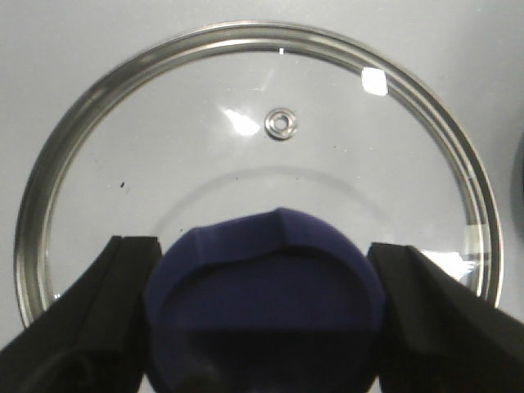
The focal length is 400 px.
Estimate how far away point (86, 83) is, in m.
0.234
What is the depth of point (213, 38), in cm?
16.7
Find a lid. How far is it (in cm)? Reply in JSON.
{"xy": [202, 164], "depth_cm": 23.9}
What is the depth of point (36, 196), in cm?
15.2
